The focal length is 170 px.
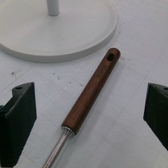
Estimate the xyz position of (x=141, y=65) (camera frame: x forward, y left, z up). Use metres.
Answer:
(0.237, -0.076, 0.024)

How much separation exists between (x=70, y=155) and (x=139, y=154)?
6.5 cm

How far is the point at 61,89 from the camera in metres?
0.208

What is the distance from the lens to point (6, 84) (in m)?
0.209

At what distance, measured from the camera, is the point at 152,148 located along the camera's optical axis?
0.170 metres

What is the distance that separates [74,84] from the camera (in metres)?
0.214

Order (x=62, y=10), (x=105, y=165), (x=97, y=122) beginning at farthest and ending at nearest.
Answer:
(x=62, y=10)
(x=97, y=122)
(x=105, y=165)

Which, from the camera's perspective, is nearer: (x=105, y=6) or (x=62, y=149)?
(x=62, y=149)

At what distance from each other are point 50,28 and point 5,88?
0.116m

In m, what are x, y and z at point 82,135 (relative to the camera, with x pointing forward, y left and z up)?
(0.174, 0.001, -0.052)

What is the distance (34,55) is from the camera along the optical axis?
226 mm

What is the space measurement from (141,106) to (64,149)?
0.319ft

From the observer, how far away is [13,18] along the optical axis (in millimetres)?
277

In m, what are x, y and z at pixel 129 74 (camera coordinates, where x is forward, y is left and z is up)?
(0.226, -0.057, 0.012)

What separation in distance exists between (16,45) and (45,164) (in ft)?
0.532

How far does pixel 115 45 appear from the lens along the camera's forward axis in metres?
0.261

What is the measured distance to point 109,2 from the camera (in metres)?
0.315

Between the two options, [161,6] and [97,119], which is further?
[161,6]

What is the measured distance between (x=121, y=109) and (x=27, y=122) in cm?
12.7

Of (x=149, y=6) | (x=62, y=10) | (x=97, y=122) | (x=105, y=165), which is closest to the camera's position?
(x=105, y=165)

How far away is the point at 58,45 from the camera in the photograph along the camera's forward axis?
9.38 inches

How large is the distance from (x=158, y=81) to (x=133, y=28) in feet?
0.362

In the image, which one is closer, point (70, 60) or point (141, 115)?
point (141, 115)
